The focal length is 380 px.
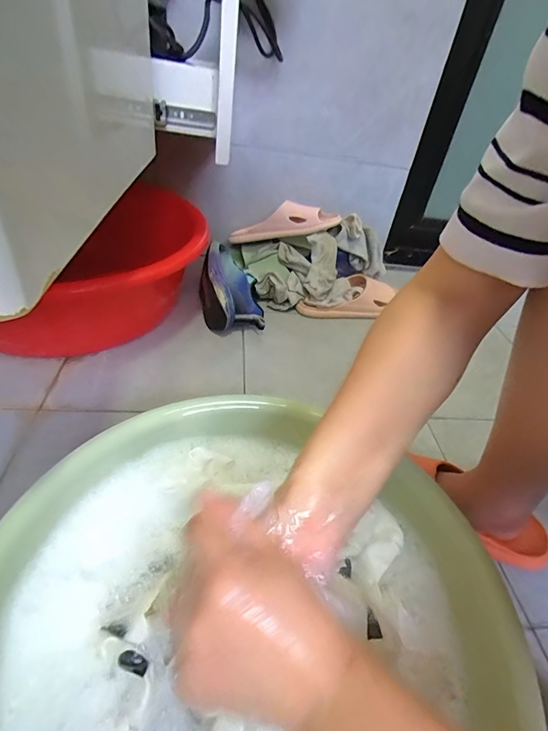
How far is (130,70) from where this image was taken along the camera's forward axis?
62.4 cm

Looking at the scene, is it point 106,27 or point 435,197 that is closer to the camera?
point 106,27

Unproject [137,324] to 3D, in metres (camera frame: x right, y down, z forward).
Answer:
(-0.242, -0.072, 0.674)

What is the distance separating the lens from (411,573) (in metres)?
0.337

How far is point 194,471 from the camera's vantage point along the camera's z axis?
37.8 centimetres

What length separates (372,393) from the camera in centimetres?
27.4

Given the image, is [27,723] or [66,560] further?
[66,560]

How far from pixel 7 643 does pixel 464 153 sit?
1.292 m

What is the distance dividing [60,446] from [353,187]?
2.707ft

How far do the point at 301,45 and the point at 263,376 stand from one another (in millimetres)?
645

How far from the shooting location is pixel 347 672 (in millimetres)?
179

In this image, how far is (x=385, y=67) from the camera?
2.600ft

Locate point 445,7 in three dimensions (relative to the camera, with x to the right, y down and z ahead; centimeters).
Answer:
(33.6, -70.0, 74.1)

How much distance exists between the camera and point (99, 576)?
30.6 centimetres

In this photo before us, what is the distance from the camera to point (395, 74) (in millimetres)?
800

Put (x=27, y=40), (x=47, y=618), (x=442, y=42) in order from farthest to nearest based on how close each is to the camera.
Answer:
(x=442, y=42)
(x=27, y=40)
(x=47, y=618)

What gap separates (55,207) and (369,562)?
0.799m

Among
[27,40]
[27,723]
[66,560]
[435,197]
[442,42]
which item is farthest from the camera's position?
[435,197]

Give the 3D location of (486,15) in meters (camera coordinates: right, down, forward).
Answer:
(0.450, -0.740, 0.800)

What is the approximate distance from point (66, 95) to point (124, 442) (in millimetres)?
496

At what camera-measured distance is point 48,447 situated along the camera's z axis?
0.511m

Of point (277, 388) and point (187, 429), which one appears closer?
point (187, 429)

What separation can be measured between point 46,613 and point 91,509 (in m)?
0.081
